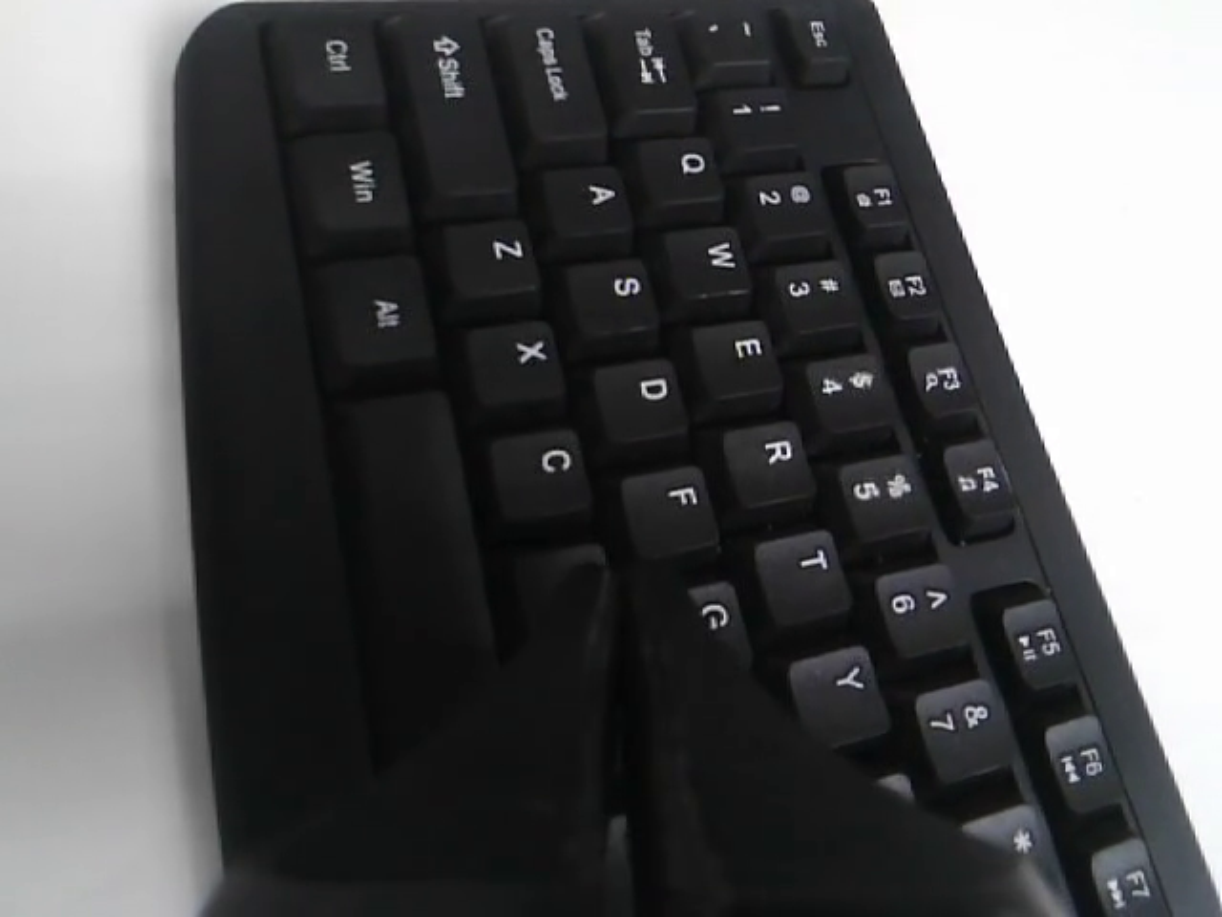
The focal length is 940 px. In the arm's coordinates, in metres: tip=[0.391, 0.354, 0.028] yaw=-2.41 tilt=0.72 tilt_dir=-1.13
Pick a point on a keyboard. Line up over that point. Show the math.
Keyboard: at (558, 287)
Going straight down, the gripper lands at: (585, 690)
Gap right in the picture ≈ -0.006 m
Gap up in the picture ≈ 0.065 m
Picture right, in the arm's axes = (cos(yaw), sin(yaw)) = (cos(-2.41), sin(-2.41)) = (-0.744, -0.668)
Picture up, in the arm's axes = (-sin(yaw), cos(yaw)) = (0.668, -0.744)
Move = gap right · picture right + gap up · picture up = -0.006 · (-0.744, -0.668) + 0.065 · (0.668, -0.744) = (0.048, -0.044) m
New position = tip + move = (0.391, 0.354) + (0.048, -0.044) = (0.439, 0.310) m
Distance to move = √(0.048² + (-0.044)²) = 0.065 m
Lined up before the move (within 0.02 m)? 0.065 ≥ 0.02, so no
